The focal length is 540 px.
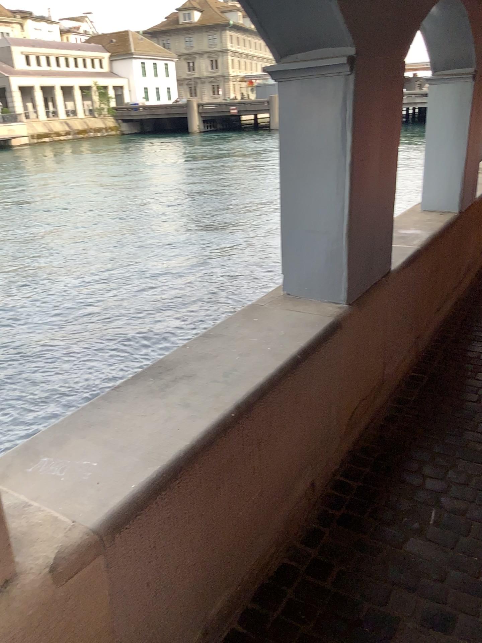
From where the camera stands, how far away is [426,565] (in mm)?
1824

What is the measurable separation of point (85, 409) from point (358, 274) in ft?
4.14

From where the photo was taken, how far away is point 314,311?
2180 millimetres

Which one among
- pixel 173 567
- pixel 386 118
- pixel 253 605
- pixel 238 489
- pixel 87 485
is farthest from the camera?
pixel 386 118

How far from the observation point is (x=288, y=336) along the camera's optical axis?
196 cm

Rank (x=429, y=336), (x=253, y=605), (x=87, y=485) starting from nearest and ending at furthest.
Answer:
(x=87, y=485) → (x=253, y=605) → (x=429, y=336)

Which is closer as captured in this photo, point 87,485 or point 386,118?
point 87,485

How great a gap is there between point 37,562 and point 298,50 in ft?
6.16

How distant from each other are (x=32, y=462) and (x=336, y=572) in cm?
110

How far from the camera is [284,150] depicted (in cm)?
226

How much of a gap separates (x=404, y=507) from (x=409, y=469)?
0.80 feet

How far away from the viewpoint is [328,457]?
7.05 ft

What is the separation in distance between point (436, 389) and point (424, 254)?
2.43ft

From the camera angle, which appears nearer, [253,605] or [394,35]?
[253,605]

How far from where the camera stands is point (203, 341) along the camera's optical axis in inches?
77.7

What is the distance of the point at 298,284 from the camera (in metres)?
2.37

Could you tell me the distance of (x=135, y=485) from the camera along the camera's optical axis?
4.03 feet

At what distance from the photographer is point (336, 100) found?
2023mm

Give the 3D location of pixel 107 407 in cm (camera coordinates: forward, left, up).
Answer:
(160, 39, -28)

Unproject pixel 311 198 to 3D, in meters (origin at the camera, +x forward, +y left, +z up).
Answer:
(2.22, -0.30, 0.48)

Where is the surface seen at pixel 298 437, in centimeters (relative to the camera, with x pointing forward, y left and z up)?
(184, -20, -42)

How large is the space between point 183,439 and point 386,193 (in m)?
1.45
